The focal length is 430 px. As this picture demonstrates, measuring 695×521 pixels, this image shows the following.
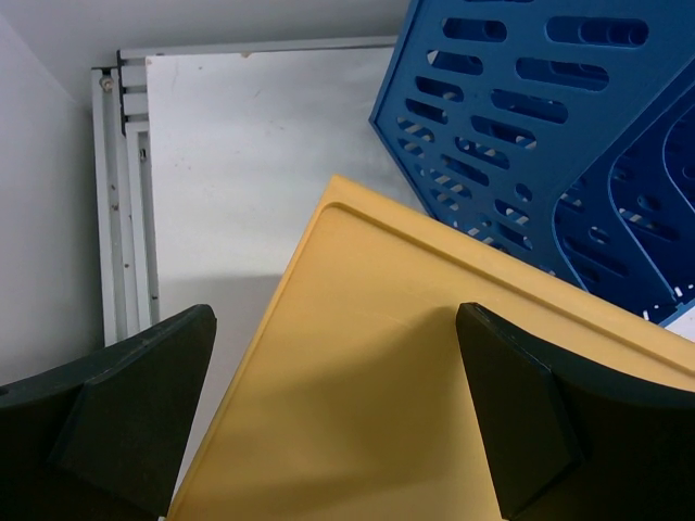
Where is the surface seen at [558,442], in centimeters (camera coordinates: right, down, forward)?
(3.8, 3.2, 7.7)

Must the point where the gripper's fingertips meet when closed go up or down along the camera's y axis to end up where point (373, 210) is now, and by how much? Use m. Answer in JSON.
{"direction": "up", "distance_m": 0.035}

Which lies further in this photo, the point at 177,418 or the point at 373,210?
the point at 373,210

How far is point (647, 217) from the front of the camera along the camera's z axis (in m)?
0.307

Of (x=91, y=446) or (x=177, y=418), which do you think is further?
(x=177, y=418)

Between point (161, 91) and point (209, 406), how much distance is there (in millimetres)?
279

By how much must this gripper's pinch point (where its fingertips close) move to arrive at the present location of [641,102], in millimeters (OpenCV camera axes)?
(125, -84, 23)

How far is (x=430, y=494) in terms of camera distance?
132 mm

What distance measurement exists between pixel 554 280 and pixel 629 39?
0.113 meters

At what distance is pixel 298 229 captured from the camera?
0.371 m

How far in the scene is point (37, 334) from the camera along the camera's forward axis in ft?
1.149

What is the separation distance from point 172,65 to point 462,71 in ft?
0.888

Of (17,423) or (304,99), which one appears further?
(304,99)

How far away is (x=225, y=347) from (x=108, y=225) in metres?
0.167

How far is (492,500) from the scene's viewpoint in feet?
0.440

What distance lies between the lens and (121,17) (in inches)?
15.00

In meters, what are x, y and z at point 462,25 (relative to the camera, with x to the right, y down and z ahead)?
(0.064, -0.137, 0.240)

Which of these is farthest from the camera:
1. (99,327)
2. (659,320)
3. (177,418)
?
(99,327)

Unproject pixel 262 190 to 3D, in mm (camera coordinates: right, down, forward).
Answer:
(-77, -67, 374)

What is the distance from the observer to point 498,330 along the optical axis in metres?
0.113

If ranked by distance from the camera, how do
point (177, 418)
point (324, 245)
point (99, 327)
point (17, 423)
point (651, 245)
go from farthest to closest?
point (99, 327), point (651, 245), point (324, 245), point (177, 418), point (17, 423)

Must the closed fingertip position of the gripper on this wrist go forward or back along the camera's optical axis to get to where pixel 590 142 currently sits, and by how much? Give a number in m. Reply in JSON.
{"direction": "forward", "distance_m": 0.053}

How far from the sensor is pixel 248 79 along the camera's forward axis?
0.389 meters

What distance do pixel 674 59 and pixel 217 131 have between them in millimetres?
329

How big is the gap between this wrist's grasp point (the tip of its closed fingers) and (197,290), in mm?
238

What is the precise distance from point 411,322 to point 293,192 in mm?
262

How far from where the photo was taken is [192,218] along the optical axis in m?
0.363
